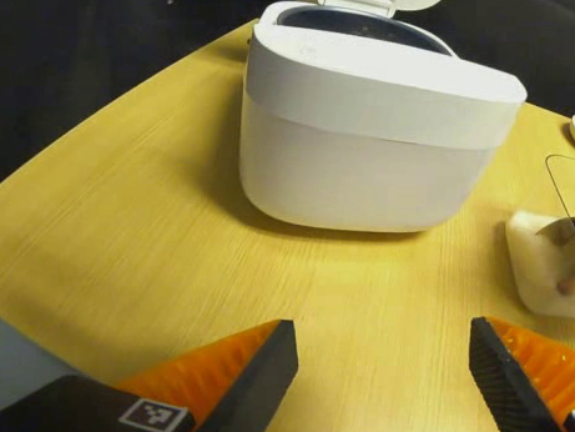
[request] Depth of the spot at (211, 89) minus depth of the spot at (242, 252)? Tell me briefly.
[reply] Roughly 18.1 cm farther from the camera.
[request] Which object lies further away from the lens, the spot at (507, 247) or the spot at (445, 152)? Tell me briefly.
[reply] The spot at (507, 247) is more distant.
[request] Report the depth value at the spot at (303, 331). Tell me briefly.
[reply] It's 29.5 cm away.
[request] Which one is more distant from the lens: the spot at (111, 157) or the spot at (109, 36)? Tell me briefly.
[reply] The spot at (109, 36) sits farther back.
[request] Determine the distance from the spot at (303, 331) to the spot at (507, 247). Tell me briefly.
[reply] My estimate is 24.8 cm.
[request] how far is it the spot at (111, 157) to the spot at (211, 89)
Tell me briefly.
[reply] 20.2 cm or so.
